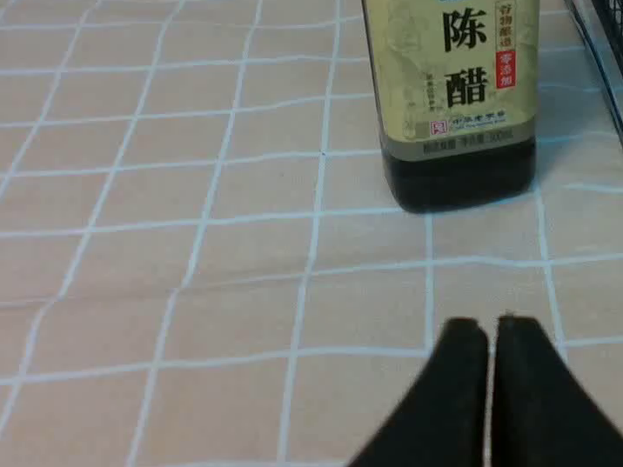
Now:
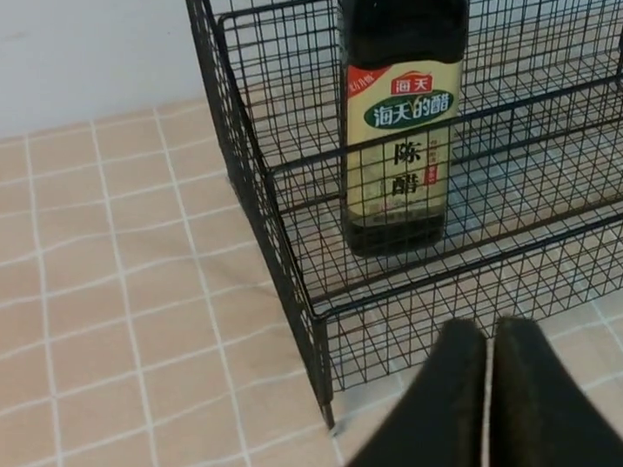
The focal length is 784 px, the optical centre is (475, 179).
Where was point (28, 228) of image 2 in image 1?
[331, 1]
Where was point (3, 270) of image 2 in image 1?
[297, 32]
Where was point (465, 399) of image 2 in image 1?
on the gripper
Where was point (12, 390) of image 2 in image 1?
[282, 140]
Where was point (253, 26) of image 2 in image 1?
out of view
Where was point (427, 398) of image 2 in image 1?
on the gripper
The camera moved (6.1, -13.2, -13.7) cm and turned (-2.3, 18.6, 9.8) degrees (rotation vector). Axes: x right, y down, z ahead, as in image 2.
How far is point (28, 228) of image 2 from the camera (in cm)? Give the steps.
Match in image 1: (331, 1)
Lens distortion: small
Without the rotation = (331, 1) rotated by (2.3, -18.6, -9.8) degrees = (1, -3)
Parallax in y = -3 - 228 = -231 px
Pixels from centre = -3 - 179 = -182 px
Depth = (focal length * move down - pixels from centre * move ahead) / parallax = (784 * (-13.2) - (-182) * (-13.7)) / (-231) = (-10348.8 - 2493.4) / (-231) = -12842.2 / (-231) = 55.6 cm
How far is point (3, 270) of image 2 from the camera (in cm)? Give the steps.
Match in image 1: (297, 32)
Lens distortion: small
Without the rotation = (297, 32) rotated by (2.3, -18.6, -9.8) degrees = (-36, 36)
Parallax in y = 36 - 270 = -234 px
Pixels from centre = 36 - 179 = -143 px
Depth = (focal length * move down - pixels from centre * move ahead) / parallax = (784 * (-13.2) - (-143) * (-13.7)) / (-234) = (-10348.8 - 1959.1) / (-234) = -12307.9 / (-234) = 52.6 cm
